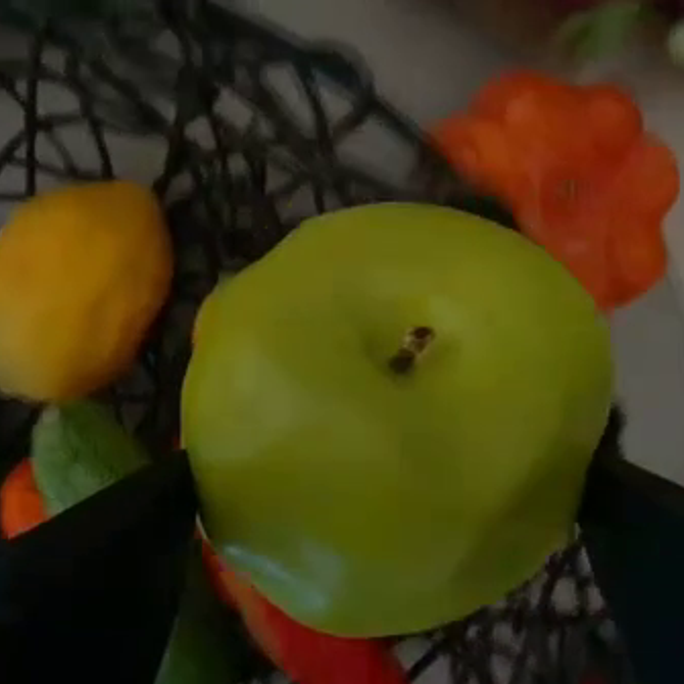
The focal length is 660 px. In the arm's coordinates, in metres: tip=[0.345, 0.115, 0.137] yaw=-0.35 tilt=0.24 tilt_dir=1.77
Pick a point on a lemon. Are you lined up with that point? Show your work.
Lemon: at (64, 288)
Where the gripper would land: (398, 489)
Error right in the picture ≈ -0.104 m
Error up in the picture ≈ 0.032 m
Picture right, in the arm's axes = (cos(yaw), sin(yaw)) = (cos(-0.35), sin(-0.35)) = (0.939, -0.343)
Picture up, in the arm's axes = (-sin(yaw), cos(yaw)) = (0.343, 0.939)
Move = error right * picture right + error up * picture up = -0.104 * (0.939, -0.343) + 0.032 * (0.343, 0.939) = (-0.087, 0.066) m
Goal = tip + move = (0.345, 0.115) + (-0.087, 0.066) = (0.258, 0.181) m
Distance to move = sqrt((-0.087)^2 + 0.066^2) = 0.109 m
Lined up (within 0.02 m)? 0.109 >= 0.02, so no
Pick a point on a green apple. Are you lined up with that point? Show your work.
Green apple: at (395, 411)
Where the gripper would land: (398, 489)
Error right in the picture ≈ 0.000 m
Error up in the picture ≈ 0.016 m
Picture right, in the arm's axes = (cos(yaw), sin(yaw)) = (cos(-0.35), sin(-0.35)) = (0.939, -0.343)
Picture up, in the arm's axes = (-sin(yaw), cos(yaw)) = (0.343, 0.939)
Move = error right * picture right + error up * picture up = 0.000 * (0.939, -0.343) + 0.016 * (0.343, 0.939) = (0.005, 0.015) m
Goal = tip + move = (0.345, 0.115) + (0.005, 0.015) = (0.350, 0.130) m
Distance to move = sqrt(0.005^2 + 0.015^2) = 0.016 m
Lined up (within 0.02 m)? 0.016 < 0.02, so yes
